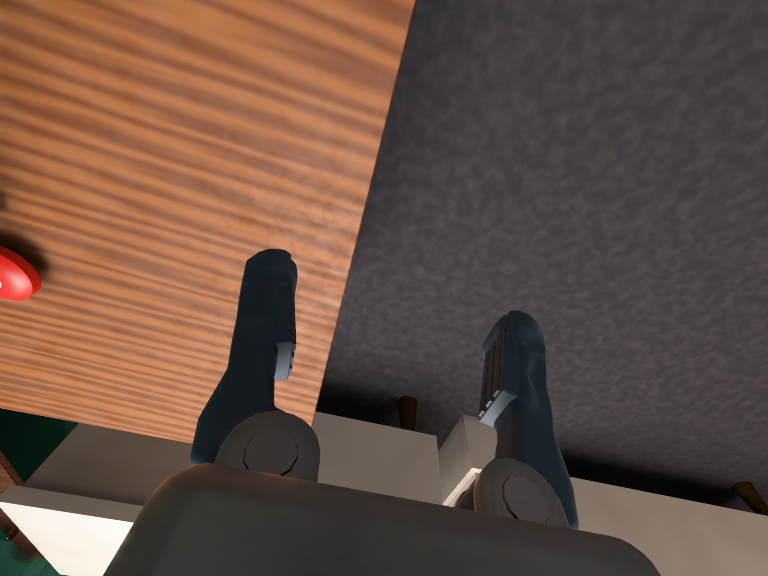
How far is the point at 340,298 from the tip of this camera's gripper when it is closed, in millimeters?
370

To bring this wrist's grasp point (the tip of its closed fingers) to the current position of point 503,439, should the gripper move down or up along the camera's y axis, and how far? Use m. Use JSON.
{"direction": "down", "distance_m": 0.034}

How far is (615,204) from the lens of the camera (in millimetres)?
1158

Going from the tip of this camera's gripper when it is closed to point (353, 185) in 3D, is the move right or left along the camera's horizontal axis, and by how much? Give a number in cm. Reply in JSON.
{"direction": "left", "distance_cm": 4.1}

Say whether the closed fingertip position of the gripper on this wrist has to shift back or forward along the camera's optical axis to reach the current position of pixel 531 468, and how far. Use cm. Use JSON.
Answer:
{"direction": "back", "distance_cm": 5.1}

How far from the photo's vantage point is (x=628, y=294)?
4.471 feet

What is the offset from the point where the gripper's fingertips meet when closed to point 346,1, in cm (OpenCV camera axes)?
(-3.9, -26.6, 17.6)

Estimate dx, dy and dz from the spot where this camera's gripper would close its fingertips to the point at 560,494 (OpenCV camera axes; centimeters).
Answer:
(3.3, 3.8, -5.2)

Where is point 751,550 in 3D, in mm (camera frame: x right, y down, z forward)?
(1882, 1345, 1688)

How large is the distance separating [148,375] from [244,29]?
0.583 metres

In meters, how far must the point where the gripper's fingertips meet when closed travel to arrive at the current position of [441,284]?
1.278

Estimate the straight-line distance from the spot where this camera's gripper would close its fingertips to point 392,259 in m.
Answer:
1.206

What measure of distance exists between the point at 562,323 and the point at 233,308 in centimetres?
140.7

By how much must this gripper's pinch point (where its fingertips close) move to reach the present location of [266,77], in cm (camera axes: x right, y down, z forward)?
(-12.4, -22.0, 21.2)

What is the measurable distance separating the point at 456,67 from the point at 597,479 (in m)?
2.556

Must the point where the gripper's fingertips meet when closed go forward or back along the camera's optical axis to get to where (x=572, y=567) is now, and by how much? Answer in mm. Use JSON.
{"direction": "back", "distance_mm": 79}

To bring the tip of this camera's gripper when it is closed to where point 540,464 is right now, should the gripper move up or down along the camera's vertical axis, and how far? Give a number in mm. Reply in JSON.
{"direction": "down", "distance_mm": 34}

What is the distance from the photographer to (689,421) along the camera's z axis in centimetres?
179.8

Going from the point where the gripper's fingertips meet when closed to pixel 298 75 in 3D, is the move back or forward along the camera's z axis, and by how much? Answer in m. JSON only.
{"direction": "forward", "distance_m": 0.210}

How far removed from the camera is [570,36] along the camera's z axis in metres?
0.907
